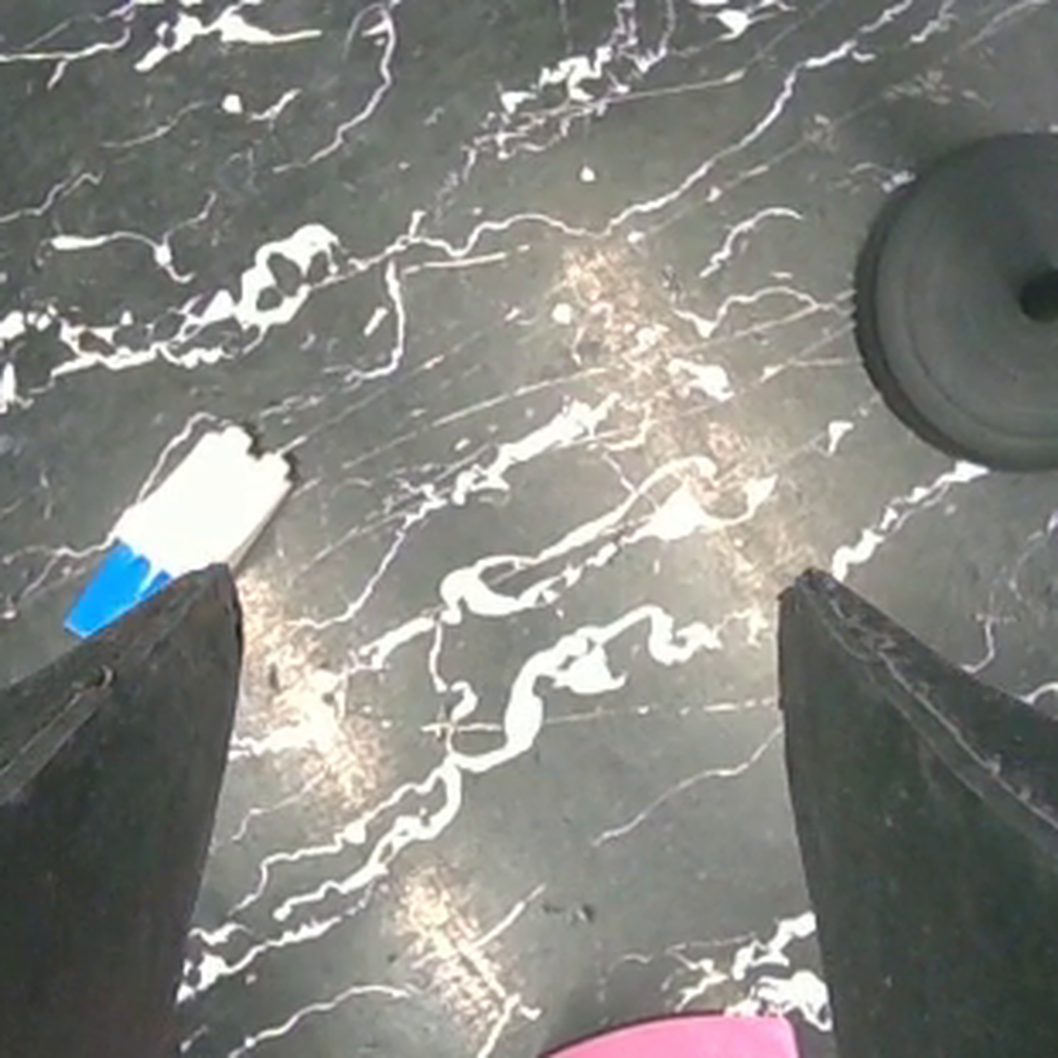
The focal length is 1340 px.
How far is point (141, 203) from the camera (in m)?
0.468
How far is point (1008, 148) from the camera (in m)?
0.447
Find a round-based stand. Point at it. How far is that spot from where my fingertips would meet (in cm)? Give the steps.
Where the fingertips would meet: pixel (503, 601), depth ~ 14.9 cm
Round-based stand: pixel (1005, 390), depth ~ 44.4 cm
Ahead = object depth - fingertip depth = 44.4 - 14.9 = 29.5 cm
Right of the fingertips ~ 16.4 cm
Down from the fingertips ~ -3.1 cm
Straight-line distance = sqrt(ahead**2 + right**2 + down**2) = sqrt(29.5**2 + 16.4**2 + (-3.1)**2) = 33.9 cm
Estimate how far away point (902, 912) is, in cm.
9.9
